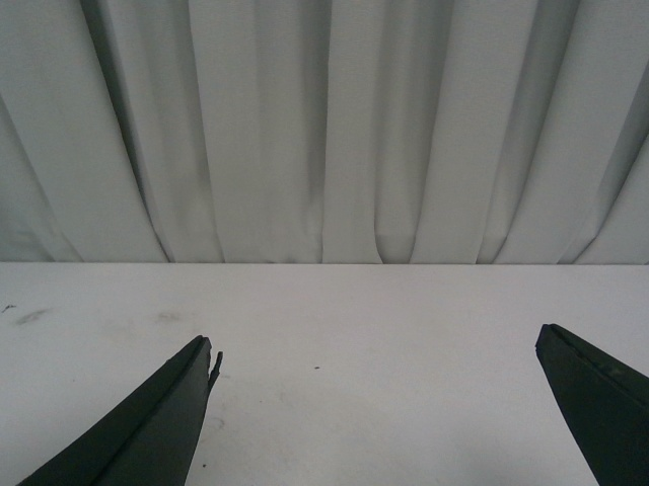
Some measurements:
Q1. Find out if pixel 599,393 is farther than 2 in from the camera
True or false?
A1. True.

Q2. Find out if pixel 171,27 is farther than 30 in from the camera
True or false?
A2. False.

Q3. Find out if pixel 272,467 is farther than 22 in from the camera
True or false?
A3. False.

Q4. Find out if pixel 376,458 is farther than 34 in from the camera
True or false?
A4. False.

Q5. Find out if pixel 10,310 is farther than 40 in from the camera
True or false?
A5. False.

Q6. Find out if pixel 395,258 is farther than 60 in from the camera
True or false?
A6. False.

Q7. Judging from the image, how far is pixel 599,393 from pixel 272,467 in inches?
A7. 12.8 in.

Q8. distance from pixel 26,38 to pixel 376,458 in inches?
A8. 21.7 in.

